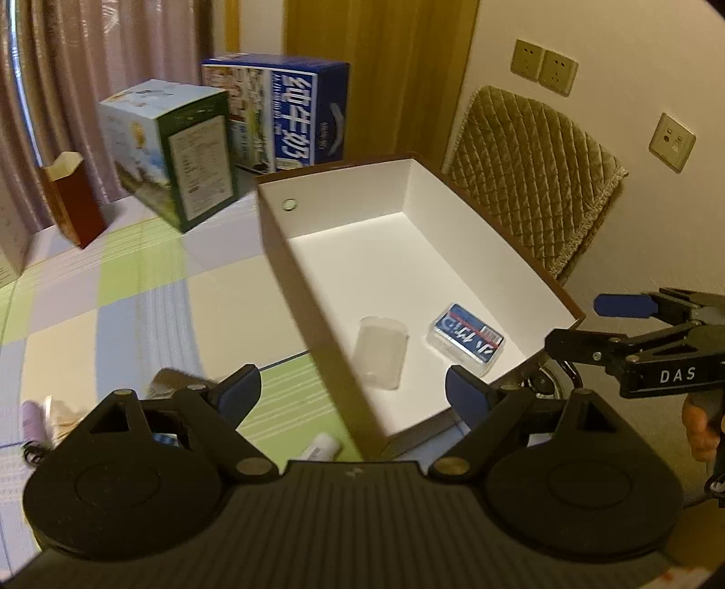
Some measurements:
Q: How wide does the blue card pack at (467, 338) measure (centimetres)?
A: My estimate is 5.8 centimetres.
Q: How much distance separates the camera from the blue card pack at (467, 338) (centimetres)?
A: Roughly 35.6 centimetres.
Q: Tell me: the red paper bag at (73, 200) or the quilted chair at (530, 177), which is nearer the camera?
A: The red paper bag sits closer.
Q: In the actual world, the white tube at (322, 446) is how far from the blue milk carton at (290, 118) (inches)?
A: Around 17.9 inches, point to point.
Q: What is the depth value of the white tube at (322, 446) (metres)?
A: Maybe 0.273 metres.
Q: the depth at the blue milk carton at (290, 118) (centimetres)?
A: Around 47.1 centimetres.
